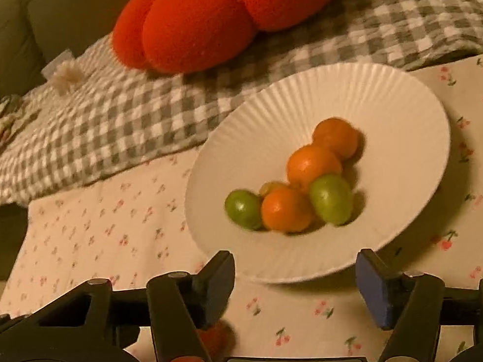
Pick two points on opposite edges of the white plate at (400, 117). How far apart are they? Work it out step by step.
Actual size ≈ 20.5 cm
Edges: (197, 244), (437, 98)
Size in the image = √((437 − 197)² + (244 − 98)²) = 281 px
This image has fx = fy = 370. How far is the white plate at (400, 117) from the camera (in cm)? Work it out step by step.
Distance from the camera = focal length × actual size ÷ size in the image = 370 × 20.5 ÷ 281 = 27.0 cm
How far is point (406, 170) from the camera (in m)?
0.245
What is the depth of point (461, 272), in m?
0.204
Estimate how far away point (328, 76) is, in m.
0.330
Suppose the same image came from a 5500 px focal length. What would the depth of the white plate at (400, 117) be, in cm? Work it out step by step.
Distance from the camera = focal length × actual size ÷ size in the image = 5500 × 20.5 ÷ 281 = 401.2 cm
